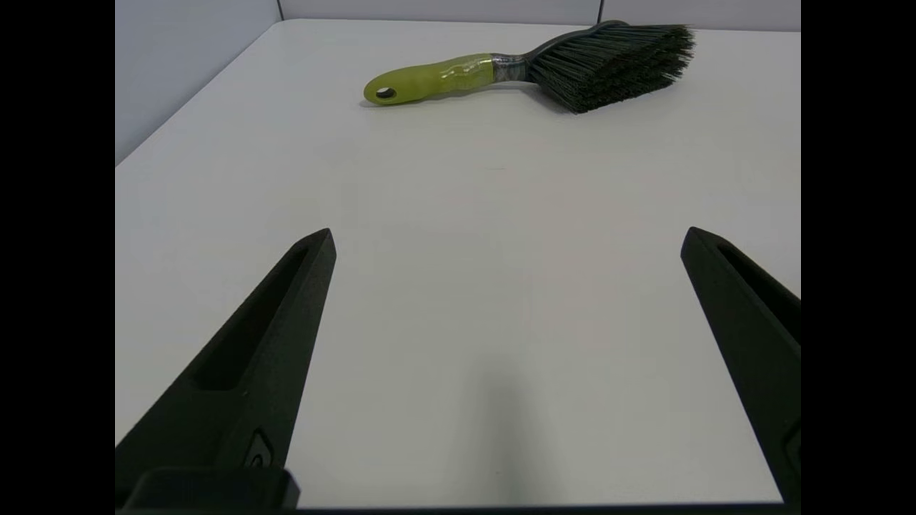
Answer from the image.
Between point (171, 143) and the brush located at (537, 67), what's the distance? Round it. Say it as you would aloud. Twelve inches.
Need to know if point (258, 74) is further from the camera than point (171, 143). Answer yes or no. Yes.
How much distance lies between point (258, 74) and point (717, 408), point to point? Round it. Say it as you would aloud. Twenty inches.
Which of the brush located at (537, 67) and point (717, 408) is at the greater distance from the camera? The brush located at (537, 67).
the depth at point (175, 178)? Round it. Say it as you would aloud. Thirteen inches.
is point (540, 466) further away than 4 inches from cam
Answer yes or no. Yes.
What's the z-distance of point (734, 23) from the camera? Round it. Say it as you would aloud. Twenty-three inches.
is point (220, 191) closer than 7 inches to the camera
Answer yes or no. No.
